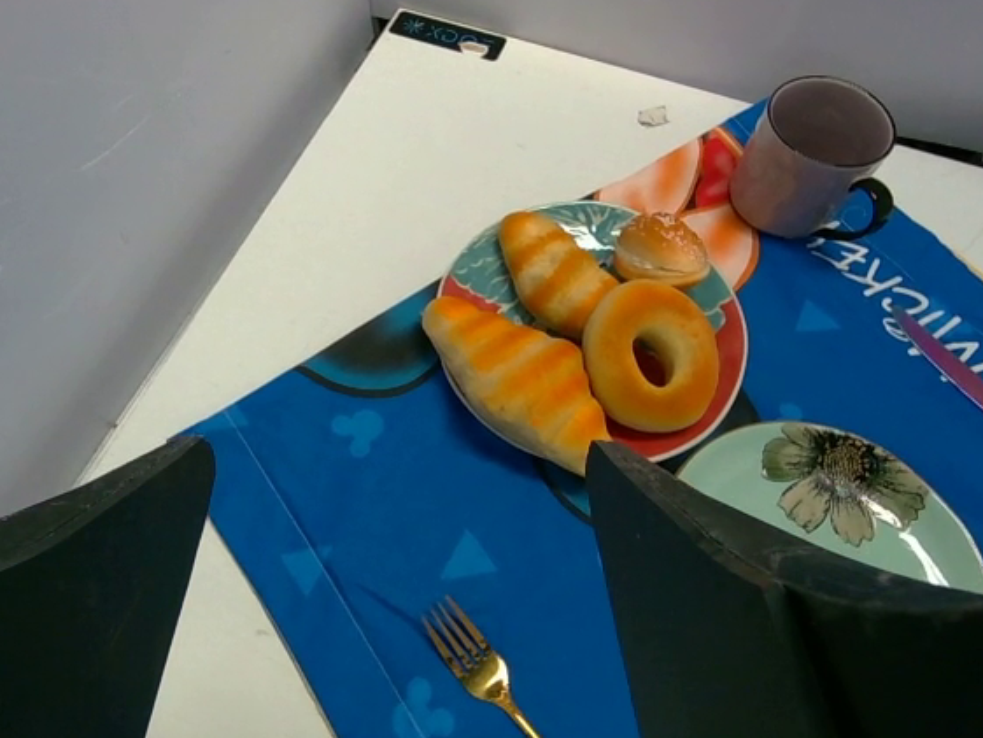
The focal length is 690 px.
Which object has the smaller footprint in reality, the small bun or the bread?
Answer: The small bun.
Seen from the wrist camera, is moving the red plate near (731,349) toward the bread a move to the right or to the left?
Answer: Left.
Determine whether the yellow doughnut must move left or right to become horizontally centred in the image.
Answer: Left.
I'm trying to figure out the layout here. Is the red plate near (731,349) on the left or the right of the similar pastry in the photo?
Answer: Right.
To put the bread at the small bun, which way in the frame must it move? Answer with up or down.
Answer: Up.
